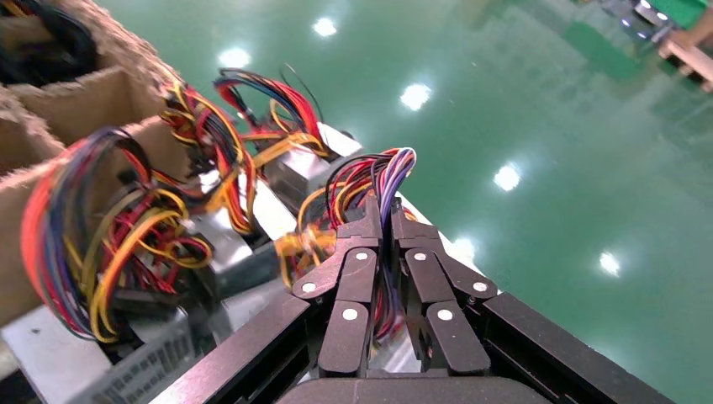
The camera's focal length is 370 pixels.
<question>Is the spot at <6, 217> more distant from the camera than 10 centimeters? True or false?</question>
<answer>true</answer>
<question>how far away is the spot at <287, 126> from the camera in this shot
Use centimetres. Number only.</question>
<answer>34.8</answer>
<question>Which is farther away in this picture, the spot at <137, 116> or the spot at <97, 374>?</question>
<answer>spot at <137, 116></answer>
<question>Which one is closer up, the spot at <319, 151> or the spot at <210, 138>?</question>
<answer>spot at <210, 138></answer>
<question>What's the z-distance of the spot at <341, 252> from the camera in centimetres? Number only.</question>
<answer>11.9</answer>
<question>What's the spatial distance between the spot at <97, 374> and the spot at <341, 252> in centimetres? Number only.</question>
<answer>20.6</answer>
